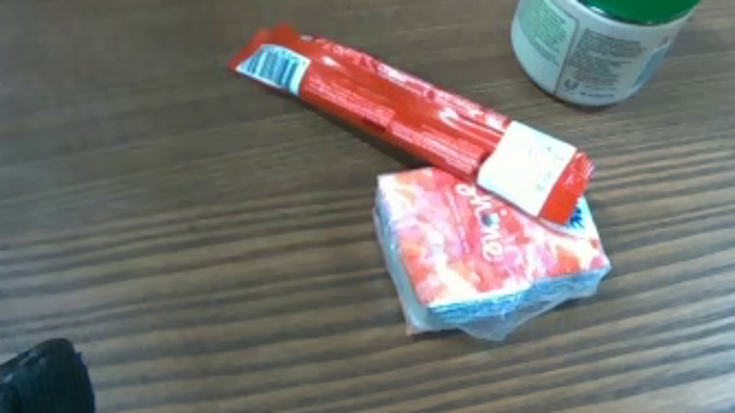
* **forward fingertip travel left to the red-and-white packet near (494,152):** 151 mm
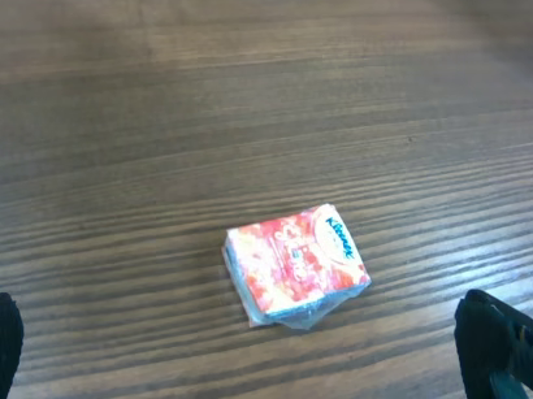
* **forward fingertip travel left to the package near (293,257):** 121 mm
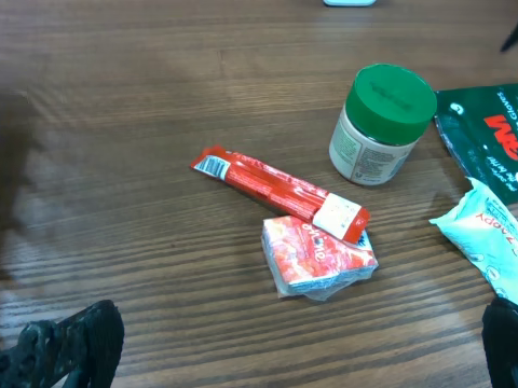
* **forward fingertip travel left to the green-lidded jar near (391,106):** 186 mm
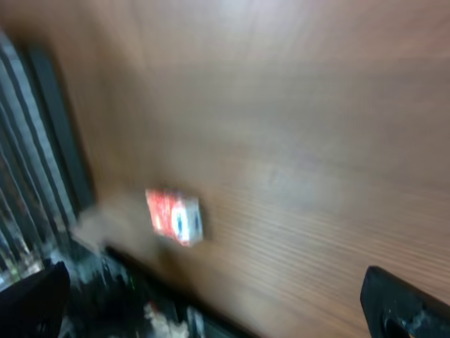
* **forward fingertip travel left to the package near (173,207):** 246 mm
